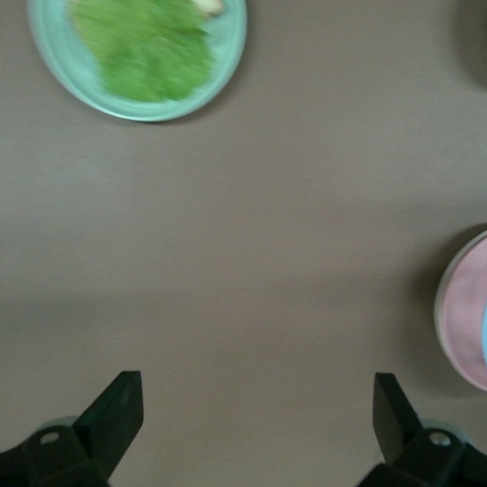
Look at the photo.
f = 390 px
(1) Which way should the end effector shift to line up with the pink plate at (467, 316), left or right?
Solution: right
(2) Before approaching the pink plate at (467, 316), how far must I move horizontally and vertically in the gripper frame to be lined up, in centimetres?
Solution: 22.1 to the right / 4.0 down
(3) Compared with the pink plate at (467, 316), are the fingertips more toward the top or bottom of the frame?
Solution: bottom
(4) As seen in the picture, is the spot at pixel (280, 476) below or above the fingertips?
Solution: below
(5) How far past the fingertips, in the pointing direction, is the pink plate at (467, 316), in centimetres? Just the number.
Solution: 28.0
